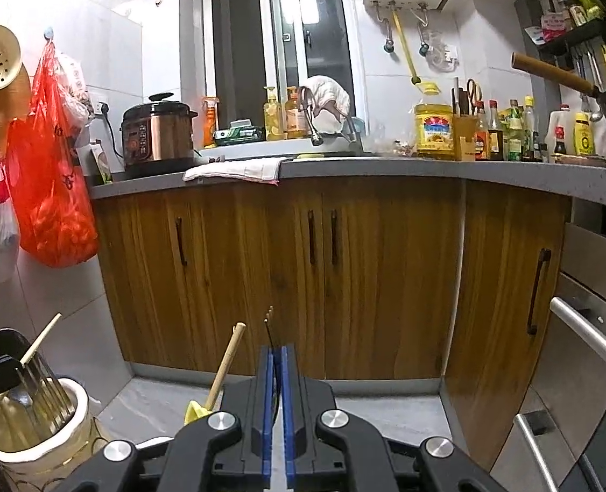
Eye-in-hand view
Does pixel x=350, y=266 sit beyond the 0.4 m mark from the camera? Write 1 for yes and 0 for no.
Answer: 1
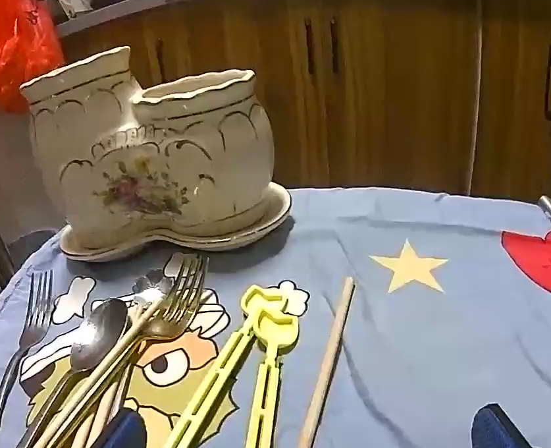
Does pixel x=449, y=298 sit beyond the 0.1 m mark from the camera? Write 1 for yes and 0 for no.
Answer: 1
